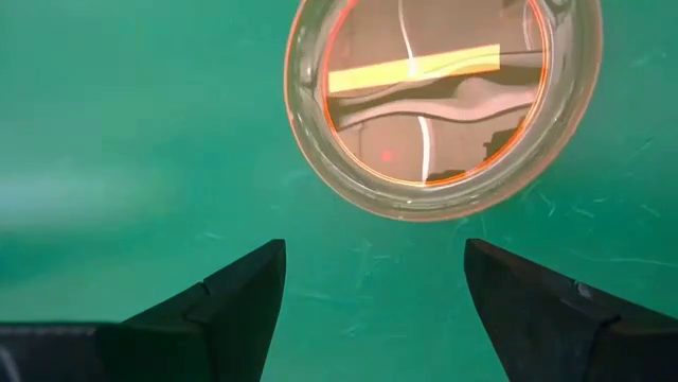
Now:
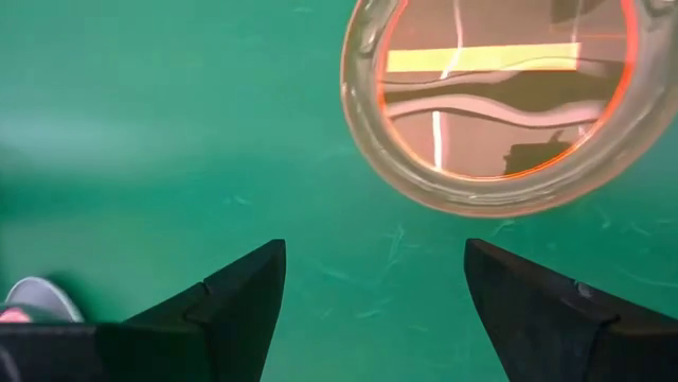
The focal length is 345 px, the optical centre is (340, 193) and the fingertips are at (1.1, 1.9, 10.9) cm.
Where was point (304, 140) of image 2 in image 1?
[261, 168]
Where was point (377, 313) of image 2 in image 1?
[358, 327]
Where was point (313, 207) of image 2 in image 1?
[279, 232]
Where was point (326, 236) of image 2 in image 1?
[297, 258]
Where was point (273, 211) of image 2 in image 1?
[243, 241]
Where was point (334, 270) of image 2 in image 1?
[310, 290]
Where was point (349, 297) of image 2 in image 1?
[328, 316]
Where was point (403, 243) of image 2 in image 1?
[371, 255]
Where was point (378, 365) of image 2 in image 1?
[367, 379]
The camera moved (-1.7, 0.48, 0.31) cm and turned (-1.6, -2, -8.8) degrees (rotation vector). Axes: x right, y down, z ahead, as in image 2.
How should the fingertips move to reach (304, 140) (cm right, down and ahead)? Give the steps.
Same point in image 1: (261, 168)
Lens distortion: small
Without the rotation = (261, 168) rotated by (1.6, 2, 8.8) degrees = (279, 148)
Shift in x = 279 - 304 = -25 px
Pixels from centre = 279 - 340 = -61 px
Depth = (focal length * move right - pixels from centre * move ahead) / shift = (345 * (-1.7) - (-61) * 0.31) / (-25) = (-586.5 - (-18.91)) / (-25) = -567.59 / (-25) = 22.7 cm
Right of the camera = (x - centre x) * depth / focal length = (304 - 340) * 22.7 / 345 = -2.4 cm
Down from the camera = (y - centre y) * depth / focal length = (140 - 193) * 22.7 / 345 = -3.5 cm
Offset = (right, down, depth) - fingertips = (-2.4, -3.5, 22.7) - (1.1, 1.9, 10.9) = (-3.5, -5.4, 11.8) cm
Is that point where the fingertips would close? no
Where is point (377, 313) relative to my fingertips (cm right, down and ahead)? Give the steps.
Same point in image 1: (358, 327)
Lens distortion: small
Without the rotation = (358, 327) rotated by (1.6, 2, 8.8) degrees = (350, 318)
Shift in x = 350 - 377 = -27 px
Pixels from centre = 350 - 340 = 10 px
Depth = (focal length * move right - pixels from centre * move ahead) / shift = (345 * (-1.7) - 10 * 0.31) / (-27) = (-586.5 - 3.1) / (-27) = -589.6 / (-27) = 21.8 cm
Right of the camera = (x - centre x) * depth / focal length = (377 - 340) * 21.8 / 345 = 2.3 cm
Down from the camera = (y - centre y) * depth / focal length = (313 - 193) * 21.8 / 345 = 7.6 cm
Offset = (right, down, depth) - fingertips = (2.3, 7.6, 21.8) - (1.1, 1.9, 10.9) = (1.2, 5.7, 10.9) cm
Is that point where the fingertips would close? no
